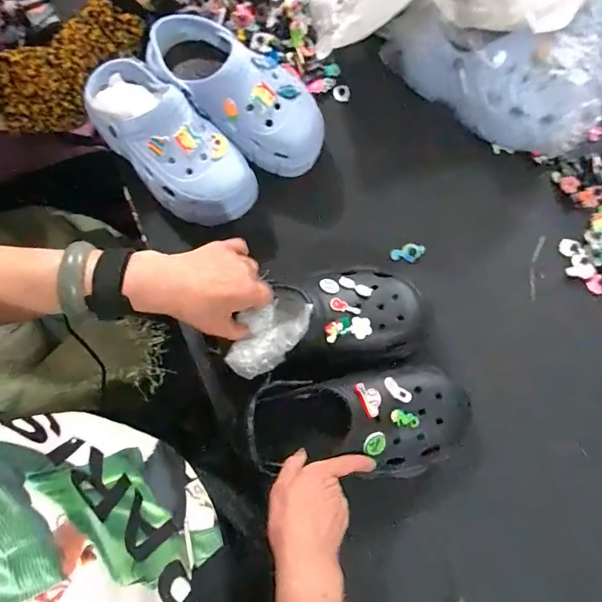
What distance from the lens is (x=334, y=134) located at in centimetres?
63.9

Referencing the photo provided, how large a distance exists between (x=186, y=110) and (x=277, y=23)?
0.838 ft

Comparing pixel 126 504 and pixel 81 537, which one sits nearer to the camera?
pixel 81 537

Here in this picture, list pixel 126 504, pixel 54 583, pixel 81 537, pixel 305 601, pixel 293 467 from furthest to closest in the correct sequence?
1. pixel 293 467
2. pixel 305 601
3. pixel 126 504
4. pixel 81 537
5. pixel 54 583

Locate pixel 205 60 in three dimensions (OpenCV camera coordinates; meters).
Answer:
(-0.126, -0.317, 0.565)

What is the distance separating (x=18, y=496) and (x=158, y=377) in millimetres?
425

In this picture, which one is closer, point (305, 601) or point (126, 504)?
point (126, 504)

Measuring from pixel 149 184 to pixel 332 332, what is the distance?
1.006 feet

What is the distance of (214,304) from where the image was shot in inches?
15.42

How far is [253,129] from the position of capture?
0.535m

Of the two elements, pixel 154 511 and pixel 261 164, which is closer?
pixel 154 511

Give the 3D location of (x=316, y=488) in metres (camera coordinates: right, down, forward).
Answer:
(0.014, 0.171, 0.382)

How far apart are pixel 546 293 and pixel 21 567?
622 millimetres

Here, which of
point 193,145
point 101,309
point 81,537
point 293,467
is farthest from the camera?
point 193,145

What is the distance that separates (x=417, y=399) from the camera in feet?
1.499

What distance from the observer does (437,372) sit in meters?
0.475

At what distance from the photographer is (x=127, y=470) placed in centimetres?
30.8

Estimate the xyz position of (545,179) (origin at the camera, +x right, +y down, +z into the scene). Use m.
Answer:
(0.342, -0.169, 0.605)

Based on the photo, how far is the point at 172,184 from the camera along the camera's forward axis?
0.528 metres

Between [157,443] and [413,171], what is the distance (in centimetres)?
50.0

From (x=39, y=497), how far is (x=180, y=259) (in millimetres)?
216

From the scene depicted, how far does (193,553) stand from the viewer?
12.14 inches

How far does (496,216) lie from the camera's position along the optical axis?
60.0cm
